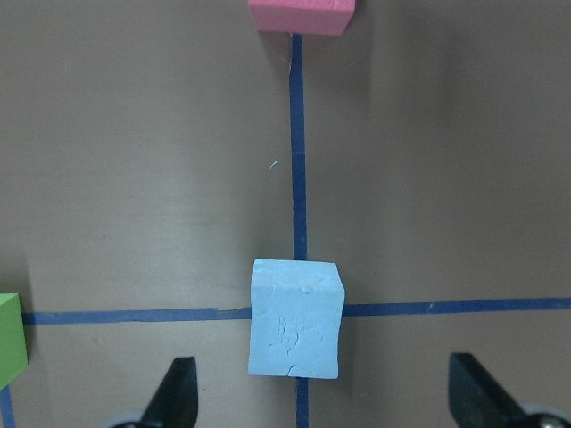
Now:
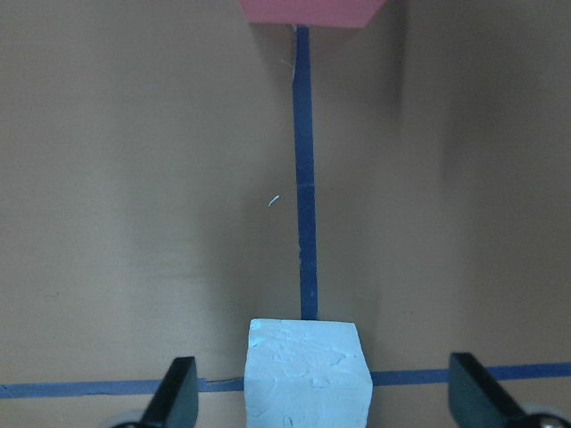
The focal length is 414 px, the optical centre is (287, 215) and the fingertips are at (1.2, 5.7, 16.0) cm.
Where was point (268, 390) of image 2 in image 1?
[268, 294]
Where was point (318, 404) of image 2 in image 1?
[304, 306]
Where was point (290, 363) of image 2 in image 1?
[284, 280]
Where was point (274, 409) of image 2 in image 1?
[272, 310]
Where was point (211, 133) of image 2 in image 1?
[228, 112]
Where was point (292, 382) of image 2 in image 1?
[285, 289]
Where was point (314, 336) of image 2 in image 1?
[303, 268]
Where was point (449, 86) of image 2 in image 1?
[404, 81]
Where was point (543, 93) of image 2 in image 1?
[474, 85]
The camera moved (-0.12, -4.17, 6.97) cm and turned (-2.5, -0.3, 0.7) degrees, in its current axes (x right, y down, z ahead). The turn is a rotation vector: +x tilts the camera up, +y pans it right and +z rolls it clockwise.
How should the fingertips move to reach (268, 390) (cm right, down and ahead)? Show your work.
In image 1: (268, 294)
Lens distortion: small
Corrected for the turn = (268, 294) rotated by (2.5, 0.3, -0.7) degrees = (271, 276)
Disparity in y = 276 - 390 = -114 px
Pixels from centre = 276 - 215 = 61 px
Depth = (focal length * move down - pixels from centre * move ahead) / disparity = (414 * (-4.17) - 61 * 6.97) / (-114) = (-1726.38 - 425.17) / (-114) = -2151.55 / (-114) = 18.9 cm
Right of the camera = (x - centre x) * depth / focal length = (268 - 287) * 18.9 / 414 = -0.9 cm
Down from the camera = (y - centre y) * depth / focal length = (390 - 215) * 18.9 / 414 = 8.0 cm
From the fingertips = (right, down, depth) - fingertips = (-0.9, 8.0, 18.9) - (1.2, 5.7, 16.0) = (-2.1, 2.3, 2.9) cm
Between the fingers? no
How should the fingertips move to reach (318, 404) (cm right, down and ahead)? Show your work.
In image 1: (304, 306)
Lens distortion: small
Corrected for the turn = (304, 306) rotated by (2.5, 0.3, -0.7) degrees = (307, 287)
Disparity in y = 287 - 404 = -117 px
Pixels from centre = 287 - 215 = 72 px
Depth = (focal length * move down - pixels from centre * move ahead) / disparity = (414 * (-4.17) - 72 * 6.97) / (-117) = (-1726.38 - 501.84) / (-117) = -2228.22 / (-117) = 19.0 cm
Right of the camera = (x - centre x) * depth / focal length = (318 - 287) * 19.0 / 414 = 1.4 cm
Down from the camera = (y - centre y) * depth / focal length = (404 - 215) * 19.0 / 414 = 8.7 cm
From the fingertips = (right, down, depth) - fingertips = (1.4, 8.7, 19.0) - (1.2, 5.7, 16.0) = (0.2, 3.0, 3.0) cm
Between the fingers? no
